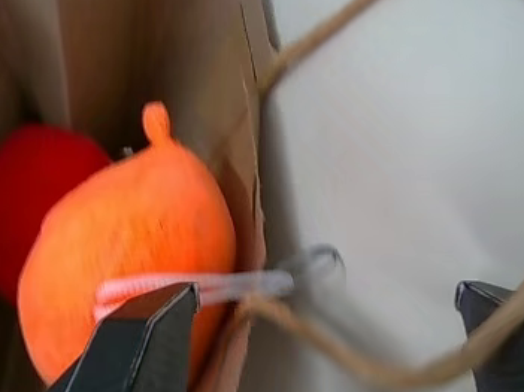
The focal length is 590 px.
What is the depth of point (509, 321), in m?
0.078
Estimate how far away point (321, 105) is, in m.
0.157
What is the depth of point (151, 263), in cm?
13.0
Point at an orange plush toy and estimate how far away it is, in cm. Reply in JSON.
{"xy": [151, 213], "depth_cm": 13.4}
